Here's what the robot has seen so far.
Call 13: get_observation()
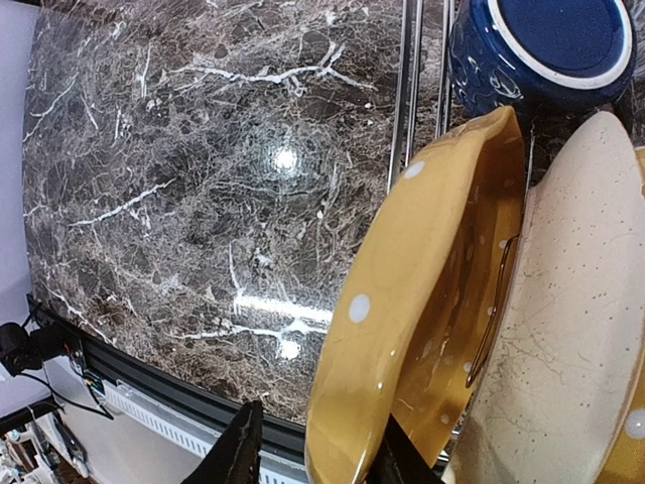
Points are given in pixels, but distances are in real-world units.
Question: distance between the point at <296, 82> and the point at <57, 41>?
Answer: 54.6 centimeters.

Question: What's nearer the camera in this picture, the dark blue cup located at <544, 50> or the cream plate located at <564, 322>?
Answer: The cream plate.

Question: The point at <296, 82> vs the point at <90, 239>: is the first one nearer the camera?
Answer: Yes.

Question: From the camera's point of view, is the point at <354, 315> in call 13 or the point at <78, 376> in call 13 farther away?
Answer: The point at <78, 376> in call 13.

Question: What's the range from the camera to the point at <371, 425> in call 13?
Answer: 6.7 centimeters.

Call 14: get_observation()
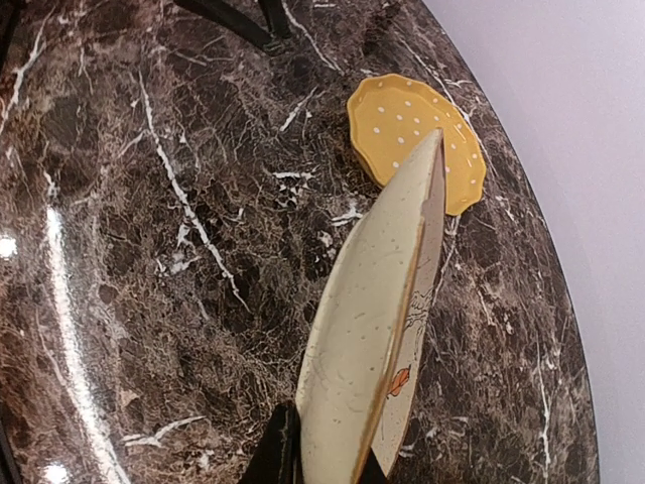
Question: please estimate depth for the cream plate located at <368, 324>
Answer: 6.4 centimeters.

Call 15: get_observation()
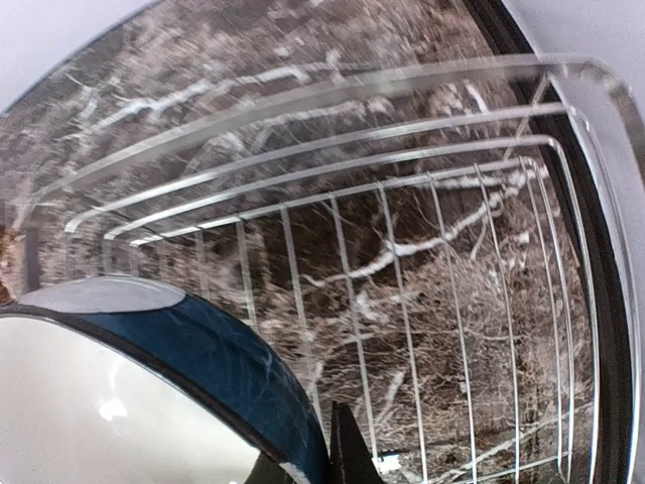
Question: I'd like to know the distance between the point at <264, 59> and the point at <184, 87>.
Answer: 7.3 centimeters.

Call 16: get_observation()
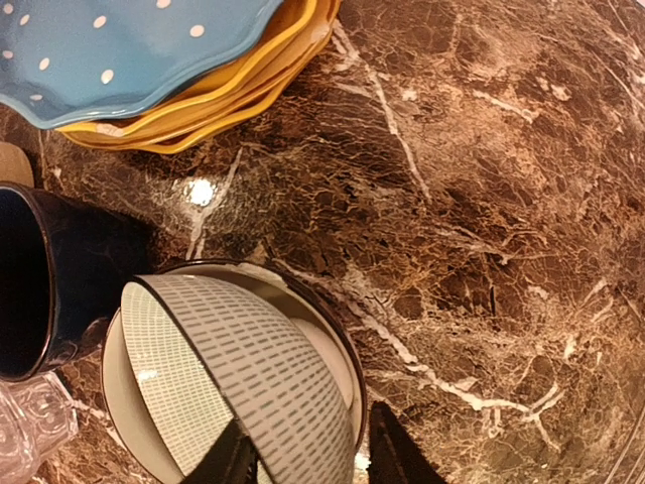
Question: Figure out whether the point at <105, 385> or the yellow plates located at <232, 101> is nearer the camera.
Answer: The point at <105, 385>.

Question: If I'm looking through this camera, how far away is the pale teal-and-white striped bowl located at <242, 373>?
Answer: 7.4 centimeters.

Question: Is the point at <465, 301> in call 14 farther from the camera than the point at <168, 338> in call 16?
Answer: Yes.

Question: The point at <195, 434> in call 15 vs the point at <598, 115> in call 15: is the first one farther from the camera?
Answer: No.

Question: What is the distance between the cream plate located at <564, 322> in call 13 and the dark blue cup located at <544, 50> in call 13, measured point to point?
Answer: 10.8 centimeters.

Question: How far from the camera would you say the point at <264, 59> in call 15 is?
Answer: 25.0 centimeters.

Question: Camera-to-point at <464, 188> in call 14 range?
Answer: 38.8 centimeters.

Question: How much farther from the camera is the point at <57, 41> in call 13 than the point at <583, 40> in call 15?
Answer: 25.8 centimeters.

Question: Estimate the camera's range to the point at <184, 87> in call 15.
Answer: 26.2 centimeters.

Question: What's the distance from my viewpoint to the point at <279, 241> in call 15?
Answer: 23.2 centimeters.

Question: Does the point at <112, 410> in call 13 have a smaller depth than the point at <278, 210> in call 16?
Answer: No.

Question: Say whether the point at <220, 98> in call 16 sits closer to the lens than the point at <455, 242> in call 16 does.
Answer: Yes.

